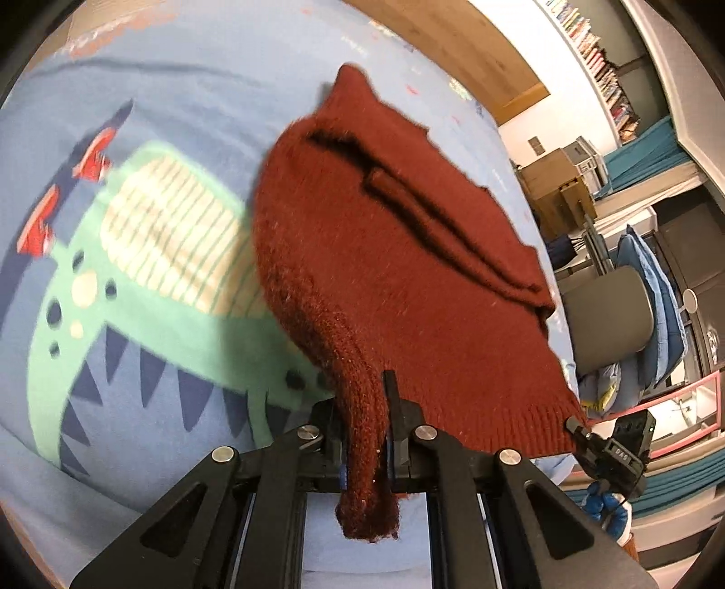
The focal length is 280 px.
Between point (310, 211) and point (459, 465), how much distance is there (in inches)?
6.11

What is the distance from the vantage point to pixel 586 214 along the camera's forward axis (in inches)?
52.95

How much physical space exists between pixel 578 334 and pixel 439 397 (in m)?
1.105

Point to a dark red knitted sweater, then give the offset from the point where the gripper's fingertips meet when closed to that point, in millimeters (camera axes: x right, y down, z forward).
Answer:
(385, 253), offset (14, -70, 60)

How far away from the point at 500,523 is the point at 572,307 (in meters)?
1.280

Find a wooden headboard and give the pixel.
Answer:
(453, 41)

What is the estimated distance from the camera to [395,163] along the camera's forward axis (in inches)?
8.29

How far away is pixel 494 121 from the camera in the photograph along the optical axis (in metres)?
1.412

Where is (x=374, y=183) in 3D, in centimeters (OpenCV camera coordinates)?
(0.7, -9.2, 19.8)

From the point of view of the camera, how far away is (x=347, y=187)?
0.189m

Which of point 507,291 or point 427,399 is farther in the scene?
point 507,291

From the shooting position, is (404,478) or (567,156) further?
(567,156)

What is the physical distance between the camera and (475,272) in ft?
0.801

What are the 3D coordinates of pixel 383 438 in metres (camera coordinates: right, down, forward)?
(0.006, 0.043, 0.081)

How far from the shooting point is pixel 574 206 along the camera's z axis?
1.473 metres

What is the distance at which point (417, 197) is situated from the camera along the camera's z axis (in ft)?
0.719

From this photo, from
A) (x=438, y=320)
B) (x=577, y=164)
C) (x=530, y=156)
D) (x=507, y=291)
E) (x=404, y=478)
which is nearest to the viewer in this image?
(x=404, y=478)

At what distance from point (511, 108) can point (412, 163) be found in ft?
6.287

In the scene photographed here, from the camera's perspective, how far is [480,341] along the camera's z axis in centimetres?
22.0
